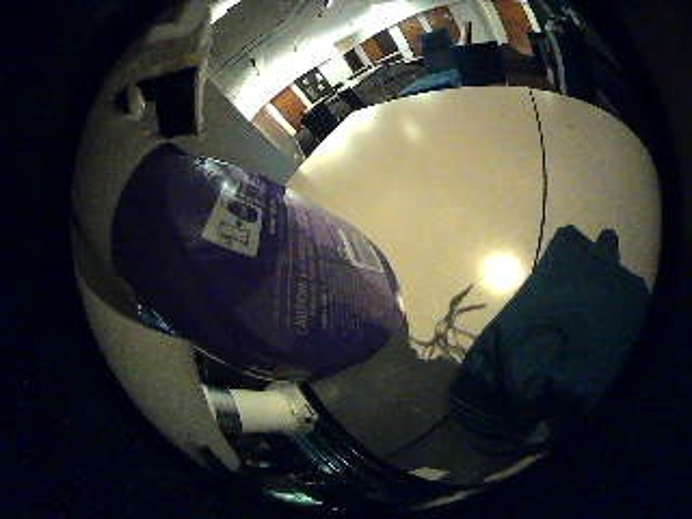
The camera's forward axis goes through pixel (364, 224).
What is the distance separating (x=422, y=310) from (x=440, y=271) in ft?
0.164

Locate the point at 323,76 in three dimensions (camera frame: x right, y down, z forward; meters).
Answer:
(-1.395, -4.674, 4.195)

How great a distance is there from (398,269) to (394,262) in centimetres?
1.2

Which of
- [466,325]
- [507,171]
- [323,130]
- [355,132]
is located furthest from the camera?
[323,130]

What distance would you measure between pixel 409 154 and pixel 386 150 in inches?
3.36

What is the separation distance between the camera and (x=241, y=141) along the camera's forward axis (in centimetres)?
133.3

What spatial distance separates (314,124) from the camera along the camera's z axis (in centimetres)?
196.5

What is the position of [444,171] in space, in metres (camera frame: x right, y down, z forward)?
(0.137, -0.080, 0.259)

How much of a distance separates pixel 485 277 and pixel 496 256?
0.092 ft

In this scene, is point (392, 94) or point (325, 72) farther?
point (325, 72)

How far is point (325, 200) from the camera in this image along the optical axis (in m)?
0.423

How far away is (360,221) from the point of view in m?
0.304

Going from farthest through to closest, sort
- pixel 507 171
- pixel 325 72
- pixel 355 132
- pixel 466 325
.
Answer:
pixel 325 72
pixel 355 132
pixel 507 171
pixel 466 325

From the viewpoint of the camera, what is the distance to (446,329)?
0.454 feet

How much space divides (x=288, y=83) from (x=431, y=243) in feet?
20.414

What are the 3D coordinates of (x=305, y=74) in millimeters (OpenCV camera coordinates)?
(-1951, -4702, 4008)

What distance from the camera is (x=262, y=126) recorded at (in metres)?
3.654

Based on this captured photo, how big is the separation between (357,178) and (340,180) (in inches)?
2.59

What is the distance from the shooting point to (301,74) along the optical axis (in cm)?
394.7

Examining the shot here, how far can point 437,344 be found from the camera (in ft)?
0.438

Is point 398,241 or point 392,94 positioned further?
point 392,94

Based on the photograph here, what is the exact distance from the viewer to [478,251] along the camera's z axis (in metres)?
0.164

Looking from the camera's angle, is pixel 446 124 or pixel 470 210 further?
pixel 446 124
